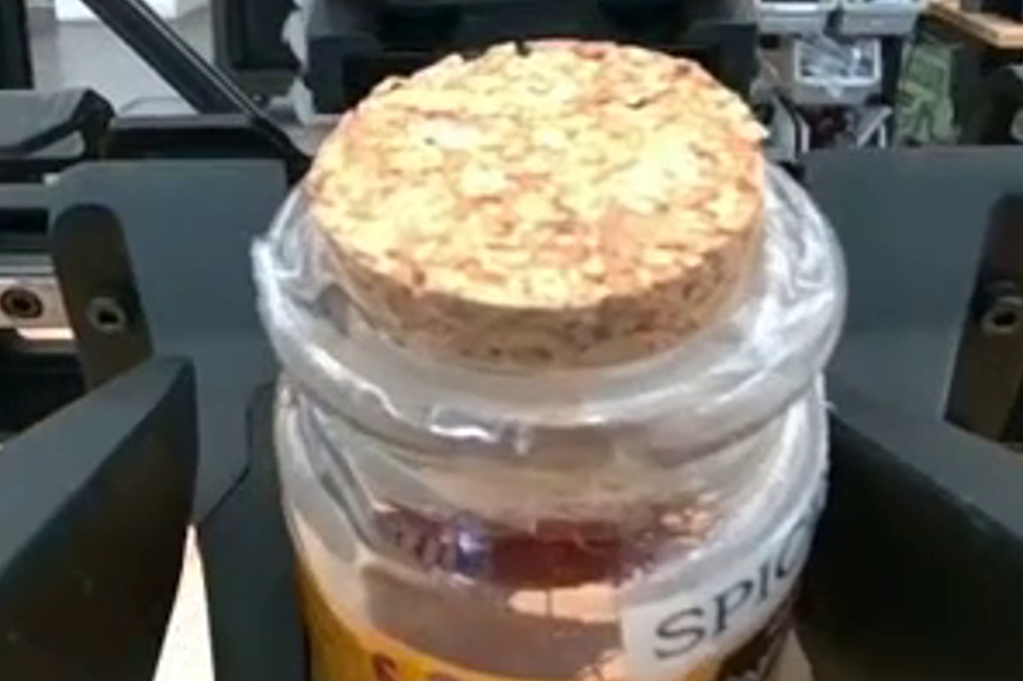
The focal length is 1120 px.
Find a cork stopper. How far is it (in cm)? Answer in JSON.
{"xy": [537, 178], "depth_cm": 7.4}
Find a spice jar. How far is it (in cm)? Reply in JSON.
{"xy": [551, 271], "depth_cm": 6.6}
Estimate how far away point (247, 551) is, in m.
0.112
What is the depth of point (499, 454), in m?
0.068
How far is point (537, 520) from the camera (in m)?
0.072
